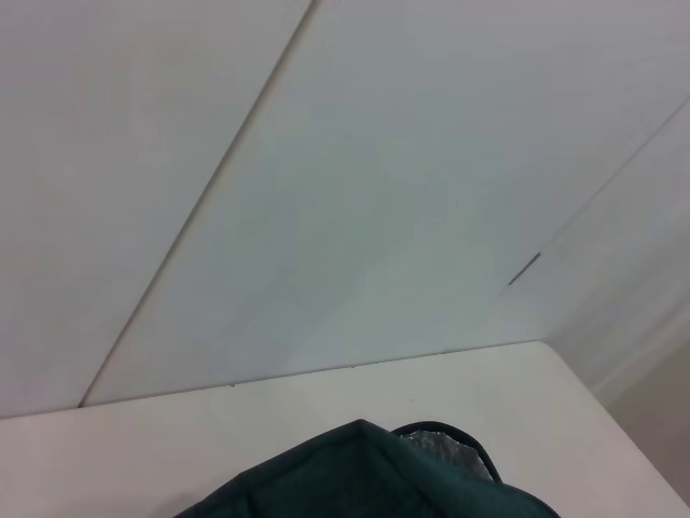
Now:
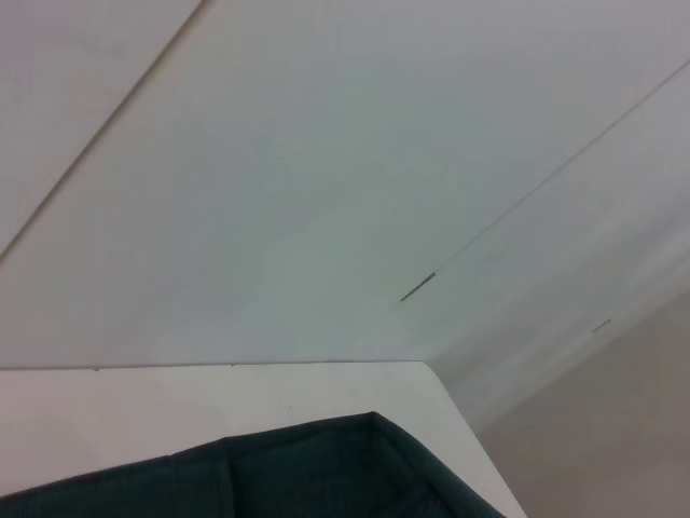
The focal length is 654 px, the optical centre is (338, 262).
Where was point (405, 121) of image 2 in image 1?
[486, 117]
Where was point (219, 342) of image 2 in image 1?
[336, 347]
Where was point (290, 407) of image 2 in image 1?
[411, 401]
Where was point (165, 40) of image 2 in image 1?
[255, 93]
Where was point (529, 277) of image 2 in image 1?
[641, 242]
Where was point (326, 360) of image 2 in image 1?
[440, 352]
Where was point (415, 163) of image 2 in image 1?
[502, 153]
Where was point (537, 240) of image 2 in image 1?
[643, 204]
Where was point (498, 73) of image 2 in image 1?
[575, 54]
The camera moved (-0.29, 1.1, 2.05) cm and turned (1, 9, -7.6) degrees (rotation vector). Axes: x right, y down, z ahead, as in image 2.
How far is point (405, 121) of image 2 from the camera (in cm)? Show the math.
Match in image 1: (486, 117)
Lens distortion: small
Without the rotation = (486, 117) rotated by (-1, -9, 7.6) degrees = (397, 146)
Shift in y = 146 - 121 = 25 px
Pixels from centre = 146 - 262 = -116 px
Depth = (focal length × move down - pixels from centre × move ahead) / shift = (654 × 1.1 - (-116) × 2.05) / 25 = (719.4 - (-237.8)) / 25 = 957.2 / 25 = 38.3 cm
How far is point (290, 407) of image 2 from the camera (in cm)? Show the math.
Match in image 1: (411, 401)
Lens distortion: small
Without the rotation = (411, 401) rotated by (-1, -9, 7.6) degrees = (289, 414)
Shift in y = 414 - 407 = 7 px, too small to triangulate
Depth ≈ 57.4 cm
